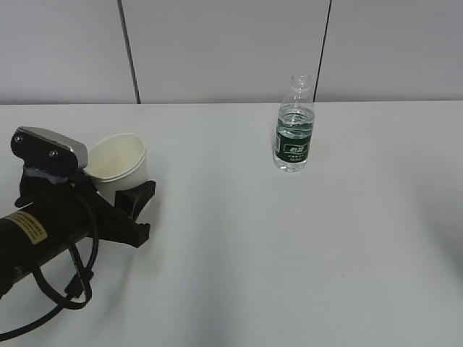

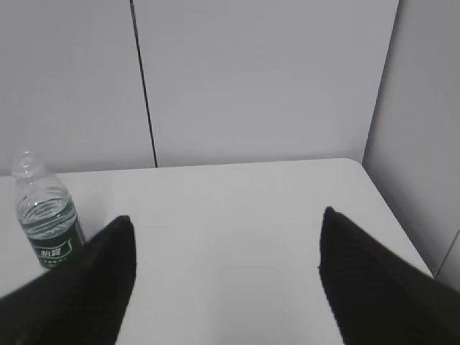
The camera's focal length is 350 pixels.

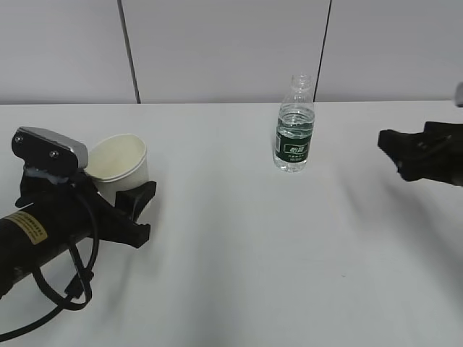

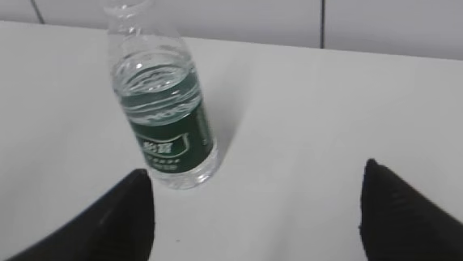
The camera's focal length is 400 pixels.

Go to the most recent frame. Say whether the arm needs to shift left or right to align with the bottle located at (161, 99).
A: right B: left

B: left

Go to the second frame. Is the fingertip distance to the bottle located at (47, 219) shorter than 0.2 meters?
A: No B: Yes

A: No

